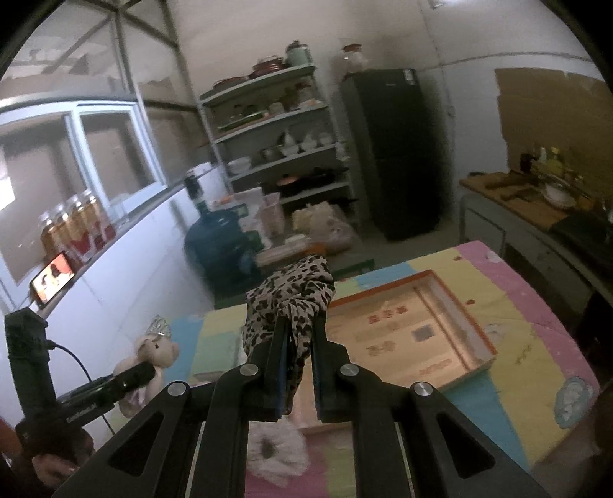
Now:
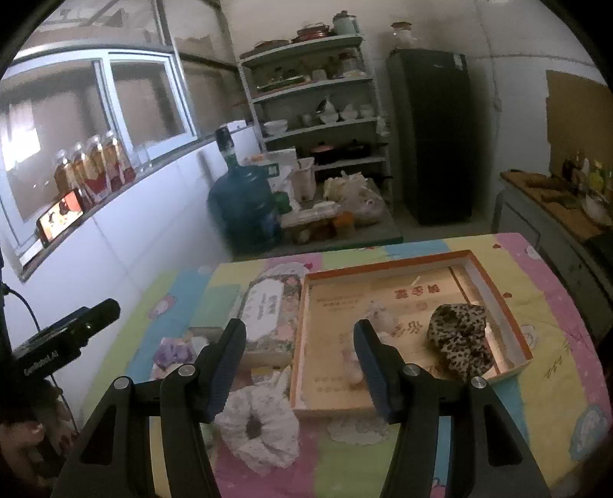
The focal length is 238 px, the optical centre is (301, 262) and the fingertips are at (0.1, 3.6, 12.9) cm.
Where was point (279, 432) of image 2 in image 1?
[289, 448]
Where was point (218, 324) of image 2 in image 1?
[220, 369]
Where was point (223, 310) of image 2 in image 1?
[221, 357]
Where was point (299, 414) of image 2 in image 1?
[303, 432]
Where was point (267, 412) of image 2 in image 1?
[277, 433]
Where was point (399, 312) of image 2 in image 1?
[374, 334]
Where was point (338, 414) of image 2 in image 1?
[335, 426]
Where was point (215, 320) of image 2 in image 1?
[216, 366]
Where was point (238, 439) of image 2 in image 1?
[255, 461]
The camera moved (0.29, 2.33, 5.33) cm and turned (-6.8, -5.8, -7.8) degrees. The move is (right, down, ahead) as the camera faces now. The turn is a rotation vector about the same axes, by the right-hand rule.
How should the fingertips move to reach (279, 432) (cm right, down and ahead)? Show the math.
Match in image 1: (289, 448)
Lens distortion: too large to triangulate
Depth: about 18.0 cm
Right of the camera: about -2.1 cm
Down from the camera: about 15.9 cm
Offset = (right, down, depth) - fingertips = (-2.1, 15.9, 18.0) - (0.1, 3.6, 12.9) = (-2.2, 12.3, 5.1) cm
Between the fingers? no
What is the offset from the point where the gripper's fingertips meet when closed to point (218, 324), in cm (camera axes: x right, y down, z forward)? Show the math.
Match in image 1: (220, 369)
Lens distortion: too large to triangulate
Depth: about 29.5 cm
Right of the camera: about -11.0 cm
Down from the camera: about 8.2 cm
Offset = (right, down, depth) - fingertips = (-11.0, 8.2, 29.5) - (0.1, 3.6, 12.9) = (-11.1, 4.6, 16.6) cm
Between the fingers? no
